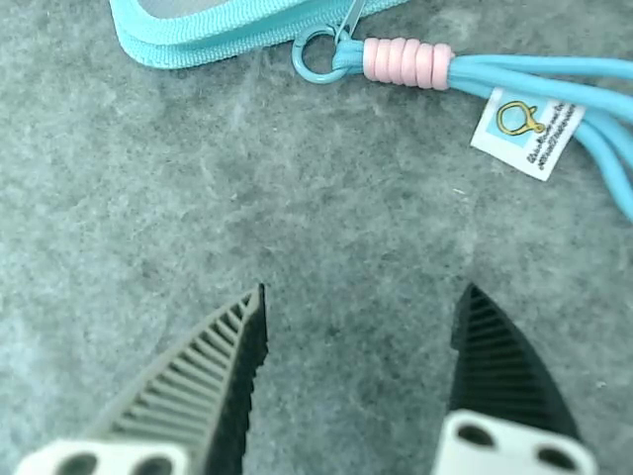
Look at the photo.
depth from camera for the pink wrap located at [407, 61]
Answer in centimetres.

~14.7 cm.

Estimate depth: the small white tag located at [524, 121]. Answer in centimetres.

~14.7 cm.

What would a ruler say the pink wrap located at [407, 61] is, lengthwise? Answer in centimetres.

~2.8 cm.

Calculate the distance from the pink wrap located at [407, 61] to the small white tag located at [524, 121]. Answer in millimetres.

~43 mm.

